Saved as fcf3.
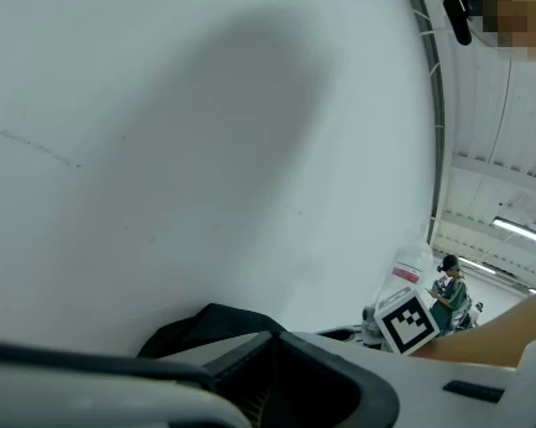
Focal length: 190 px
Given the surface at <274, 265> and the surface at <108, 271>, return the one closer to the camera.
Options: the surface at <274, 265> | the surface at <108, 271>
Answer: the surface at <108, 271>
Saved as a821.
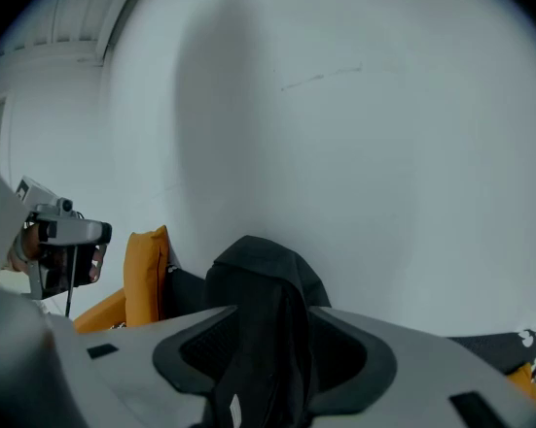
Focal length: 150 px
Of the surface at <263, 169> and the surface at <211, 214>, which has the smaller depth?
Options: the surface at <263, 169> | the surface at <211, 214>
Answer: the surface at <263, 169>
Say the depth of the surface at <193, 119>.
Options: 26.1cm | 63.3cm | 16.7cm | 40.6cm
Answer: 26.1cm
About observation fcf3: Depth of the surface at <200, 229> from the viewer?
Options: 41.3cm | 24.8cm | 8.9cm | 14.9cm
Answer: 24.8cm
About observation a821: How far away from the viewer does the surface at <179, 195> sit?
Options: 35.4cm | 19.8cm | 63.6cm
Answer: 35.4cm
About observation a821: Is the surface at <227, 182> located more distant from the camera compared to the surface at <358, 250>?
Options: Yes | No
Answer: Yes
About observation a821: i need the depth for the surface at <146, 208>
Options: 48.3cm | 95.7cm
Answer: 48.3cm
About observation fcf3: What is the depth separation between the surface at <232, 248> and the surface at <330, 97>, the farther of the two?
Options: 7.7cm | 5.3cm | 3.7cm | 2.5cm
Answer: 7.7cm
